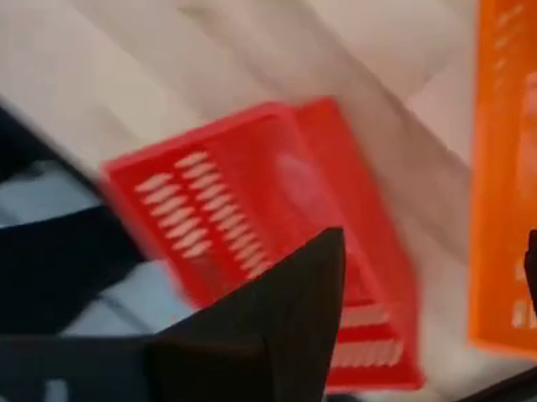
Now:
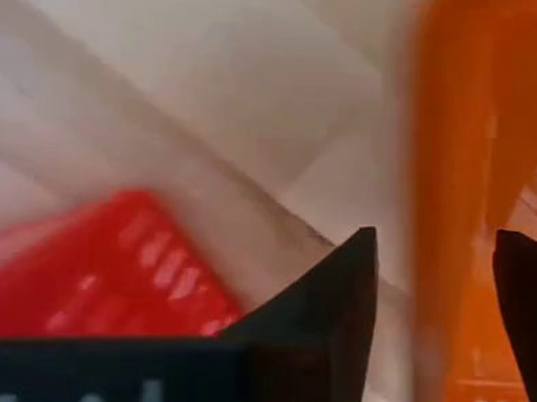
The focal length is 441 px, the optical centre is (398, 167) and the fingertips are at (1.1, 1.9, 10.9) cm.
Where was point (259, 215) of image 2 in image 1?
[395, 116]
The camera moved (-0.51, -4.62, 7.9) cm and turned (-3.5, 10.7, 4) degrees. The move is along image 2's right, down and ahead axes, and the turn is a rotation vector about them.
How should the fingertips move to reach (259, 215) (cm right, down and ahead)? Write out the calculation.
Match in image 1: (395, 116)
Lens distortion: small
Without the rotation = (395, 116) rotated by (3.5, -10.7, -4) degrees = (307, 90)
Parallax in y = 90 - 215 = -125 px
Pixels from centre = 90 - 167 = -77 px
Depth = (focal length · move down - pixels from centre · move ahead) / parallax = (441 · (-4.62) - (-77) · 7.9) / (-125) = (-2037.42 - (-608.3)) / (-125) = -1429.12 / (-125) = 11.4 cm
Right of the camera = (x - centre x) · depth / focal length = (259 - 398) · 11.4 / 441 = -3.6 cm
Down from the camera = (y - centre y) · depth / focal length = (215 - 167) · 11.4 / 441 = 1.2 cm
Offset = (right, down, depth) - fingertips = (-3.6, 1.2, 11.4) - (1.1, 1.9, 10.9) = (-4.7, -0.7, 0.5) cm
If I closed now, would that point be between the fingertips? maybe
